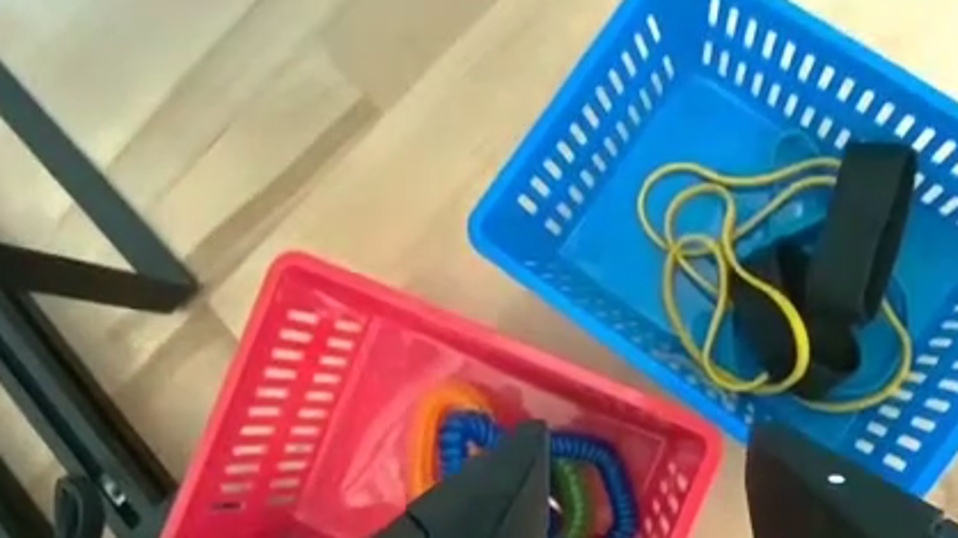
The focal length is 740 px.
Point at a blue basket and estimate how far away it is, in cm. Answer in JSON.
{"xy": [711, 74], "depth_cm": 27.1}
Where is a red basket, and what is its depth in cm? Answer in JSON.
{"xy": [292, 491], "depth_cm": 28.4}
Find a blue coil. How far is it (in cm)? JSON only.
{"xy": [466, 429], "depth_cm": 27.0}
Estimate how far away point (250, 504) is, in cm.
26.6
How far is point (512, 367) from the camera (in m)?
0.275
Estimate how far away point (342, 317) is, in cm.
27.2
